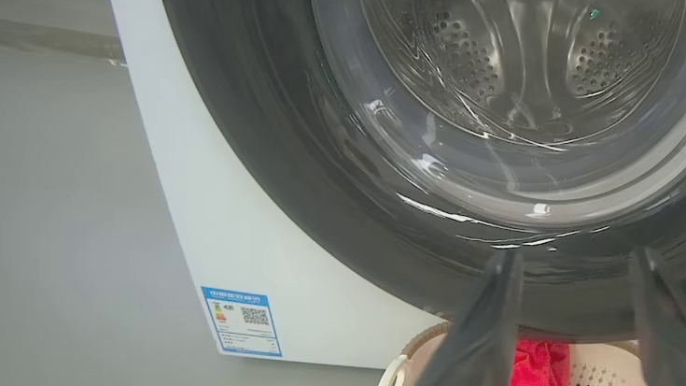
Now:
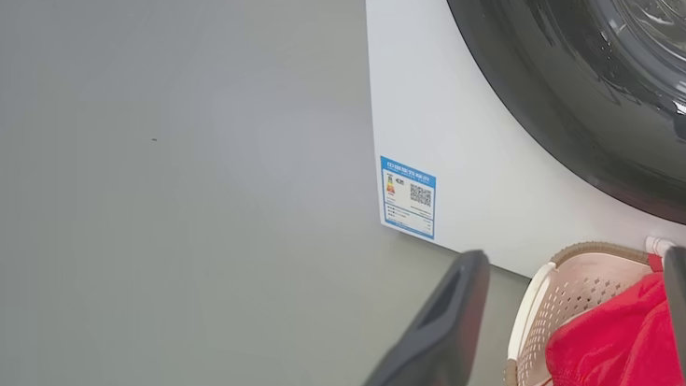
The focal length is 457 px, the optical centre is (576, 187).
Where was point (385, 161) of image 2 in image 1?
[206, 290]
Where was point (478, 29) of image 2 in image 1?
[268, 148]
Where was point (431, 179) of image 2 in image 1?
[262, 299]
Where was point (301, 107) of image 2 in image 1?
[111, 243]
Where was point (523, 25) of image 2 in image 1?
[314, 138]
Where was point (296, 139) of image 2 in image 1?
[108, 282]
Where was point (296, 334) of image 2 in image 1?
out of view
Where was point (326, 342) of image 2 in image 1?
out of view
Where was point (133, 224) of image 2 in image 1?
out of view
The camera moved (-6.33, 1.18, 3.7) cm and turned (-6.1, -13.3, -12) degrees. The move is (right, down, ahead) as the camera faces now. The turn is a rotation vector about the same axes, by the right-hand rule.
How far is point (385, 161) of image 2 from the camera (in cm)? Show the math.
In image 1: (206, 290)
Lens distortion: too large to triangulate
Estimated depth ≈ 51.5 cm
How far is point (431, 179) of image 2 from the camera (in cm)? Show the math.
In image 1: (262, 299)
Lens distortion: too large to triangulate
Estimated depth ≈ 51.6 cm
